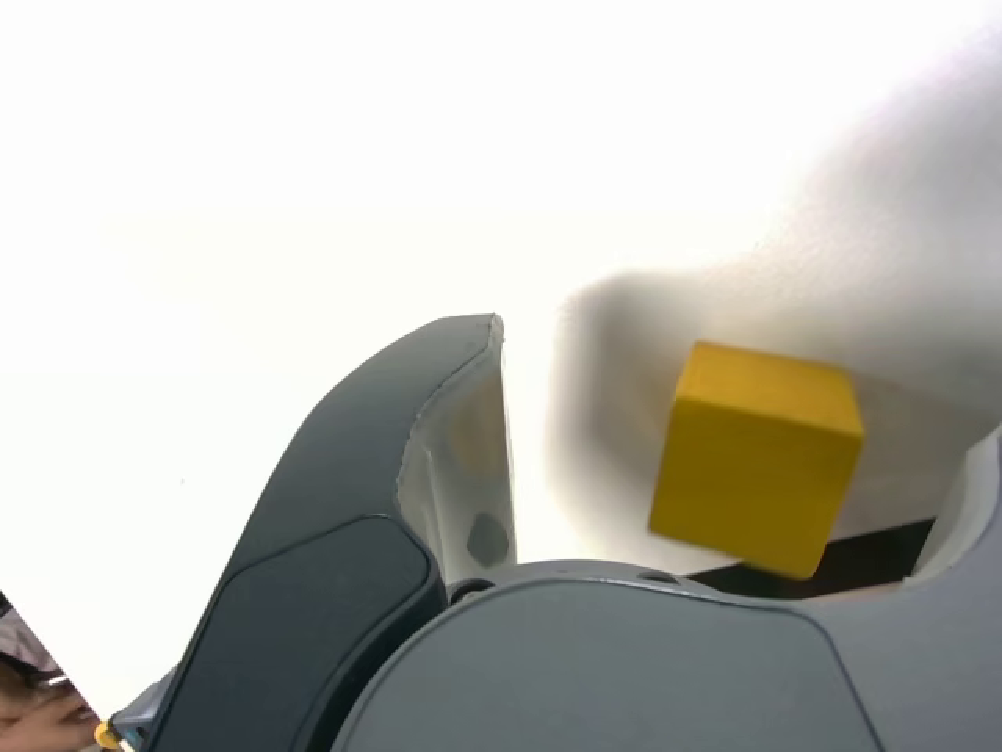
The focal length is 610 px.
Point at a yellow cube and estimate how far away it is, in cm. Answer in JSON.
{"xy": [763, 445], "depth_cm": 13.9}
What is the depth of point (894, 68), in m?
0.134
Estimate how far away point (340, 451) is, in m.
0.084
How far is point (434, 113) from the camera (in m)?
0.179
